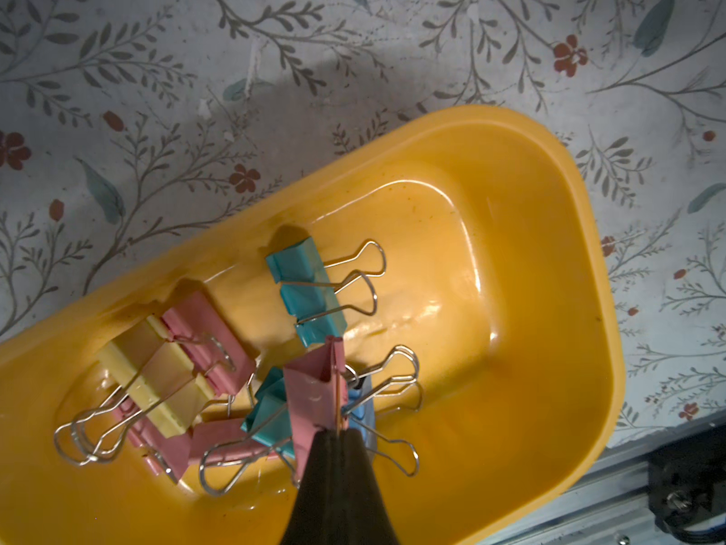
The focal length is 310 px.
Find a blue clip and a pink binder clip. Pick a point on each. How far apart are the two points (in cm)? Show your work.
Blue clip: pixel (307, 290), depth ≈ 15.3 cm
Pink binder clip: pixel (198, 328), depth ≈ 14.7 cm
Difference across the image ≈ 5.5 cm
Depth difference = 15.3 - 14.7 = 0.6 cm
Distance = sqrt(difference across the image^2 + depth difference^2) = sqrt(5.5^2 + 0.6^2) = 5.5 cm
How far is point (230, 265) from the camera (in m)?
0.16
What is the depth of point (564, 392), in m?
0.15
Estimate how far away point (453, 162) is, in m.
0.14
